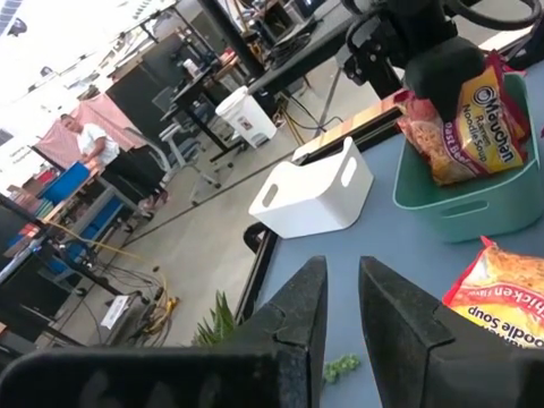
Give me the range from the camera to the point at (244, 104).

Roughly 396.4cm from the viewpoint.

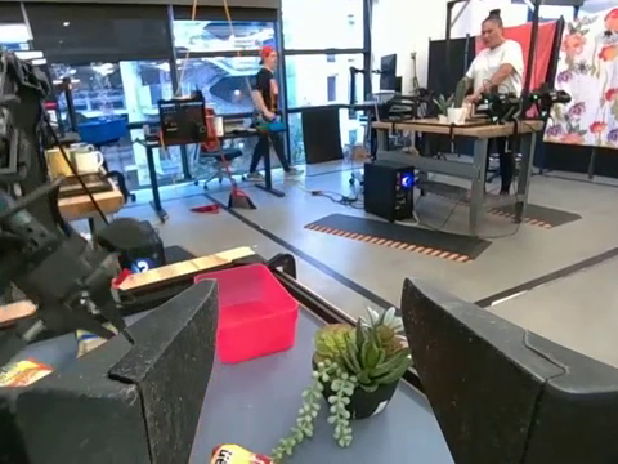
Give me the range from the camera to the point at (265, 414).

Roughly 47.0cm from the viewpoint.

